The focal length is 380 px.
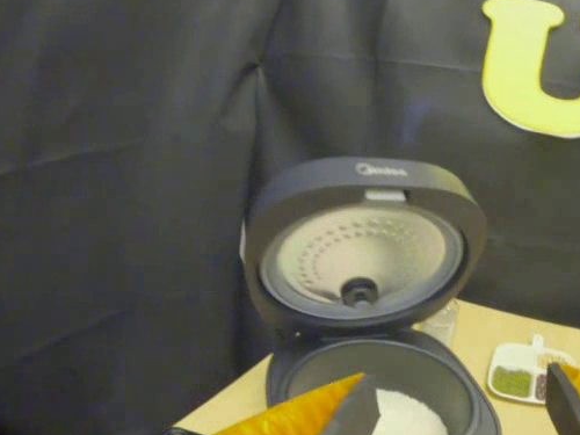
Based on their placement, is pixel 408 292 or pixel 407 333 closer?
pixel 408 292

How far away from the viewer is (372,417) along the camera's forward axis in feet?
0.46

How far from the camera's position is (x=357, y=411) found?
126mm

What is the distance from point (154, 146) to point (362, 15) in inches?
23.40

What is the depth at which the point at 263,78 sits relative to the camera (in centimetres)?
95.4

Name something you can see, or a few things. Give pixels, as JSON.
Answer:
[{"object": "rice cooker", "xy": [384, 398]}]

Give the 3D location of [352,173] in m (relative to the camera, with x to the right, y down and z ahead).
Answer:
(0.048, -0.039, 0.283)

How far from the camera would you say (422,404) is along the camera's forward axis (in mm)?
453

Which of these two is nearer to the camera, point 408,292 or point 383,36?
point 408,292

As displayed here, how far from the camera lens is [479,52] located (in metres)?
0.65

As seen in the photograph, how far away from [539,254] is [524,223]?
9.5 centimetres

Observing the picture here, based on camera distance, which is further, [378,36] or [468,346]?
[378,36]

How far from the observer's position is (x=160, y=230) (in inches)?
34.17

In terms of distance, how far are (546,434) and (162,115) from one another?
1.02 metres

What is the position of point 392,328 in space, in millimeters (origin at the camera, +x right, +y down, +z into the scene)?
(124, 166, 455)

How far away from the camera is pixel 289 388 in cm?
40.3

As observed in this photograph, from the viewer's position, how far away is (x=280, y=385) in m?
0.41

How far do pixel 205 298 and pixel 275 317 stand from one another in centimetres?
61.2
